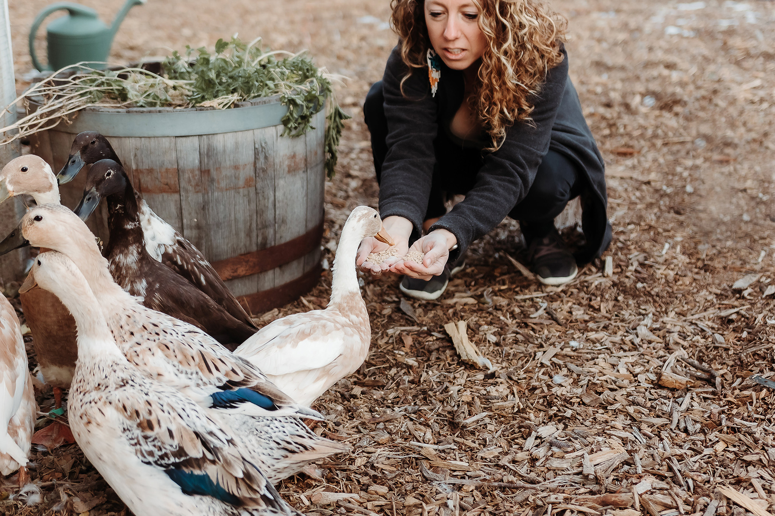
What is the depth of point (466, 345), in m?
2.93
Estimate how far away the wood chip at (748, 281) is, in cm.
334.6
